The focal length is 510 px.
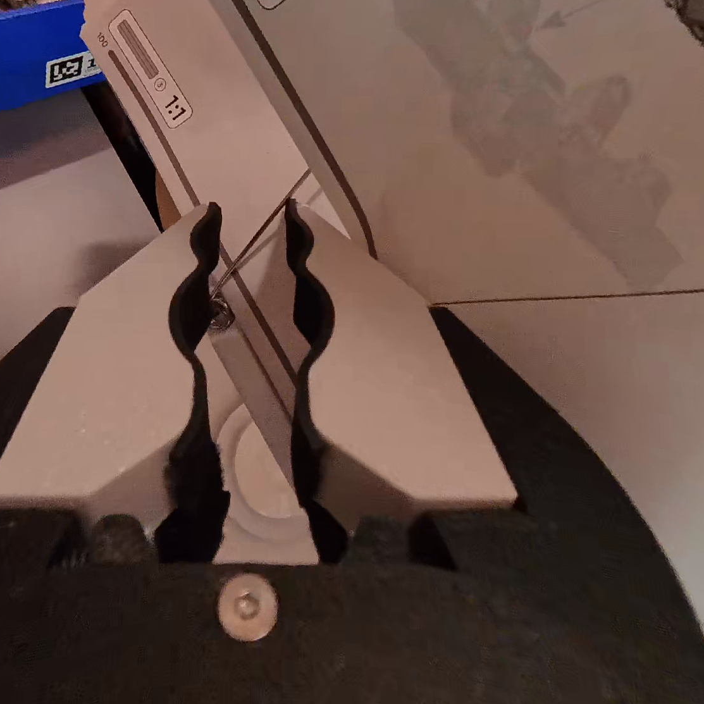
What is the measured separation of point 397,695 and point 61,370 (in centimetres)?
5.9

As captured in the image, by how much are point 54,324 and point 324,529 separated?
0.26m

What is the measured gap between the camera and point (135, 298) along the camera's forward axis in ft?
0.29

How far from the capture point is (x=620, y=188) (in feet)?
0.27

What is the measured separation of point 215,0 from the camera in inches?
3.34

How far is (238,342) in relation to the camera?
15.5 centimetres

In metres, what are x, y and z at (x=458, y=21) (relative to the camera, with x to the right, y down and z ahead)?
(0.016, -0.052, 0.076)

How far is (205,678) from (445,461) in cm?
3.9

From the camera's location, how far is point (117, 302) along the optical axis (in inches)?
3.44

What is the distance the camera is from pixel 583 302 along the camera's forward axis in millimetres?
93

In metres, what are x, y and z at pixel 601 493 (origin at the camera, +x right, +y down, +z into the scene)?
(0.030, 0.016, 0.076)

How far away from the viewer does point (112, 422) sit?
0.07m

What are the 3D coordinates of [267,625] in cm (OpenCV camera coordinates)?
(-1.0, 2.7, 5.8)

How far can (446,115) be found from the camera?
0.277ft

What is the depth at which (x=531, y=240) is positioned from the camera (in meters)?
0.09
